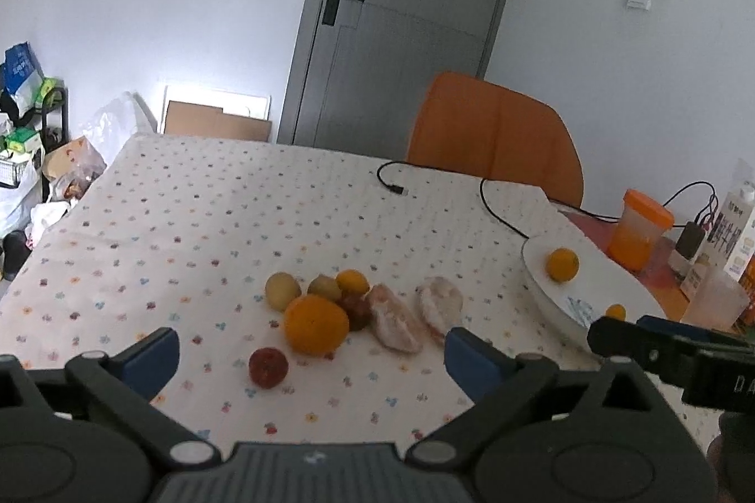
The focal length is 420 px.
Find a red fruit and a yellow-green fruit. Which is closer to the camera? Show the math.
Red fruit: pixel (268, 367), depth: about 23.1 cm
Yellow-green fruit: pixel (282, 290), depth: about 29.5 cm
Depths: 23.1 < 29.5
Closer: red fruit
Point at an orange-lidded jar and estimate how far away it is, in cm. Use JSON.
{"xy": [638, 226], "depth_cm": 49.9}
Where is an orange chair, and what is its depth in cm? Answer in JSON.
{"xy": [494, 137], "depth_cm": 85.4}
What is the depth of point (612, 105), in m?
1.001
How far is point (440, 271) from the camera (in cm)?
39.1
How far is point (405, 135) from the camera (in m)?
1.839
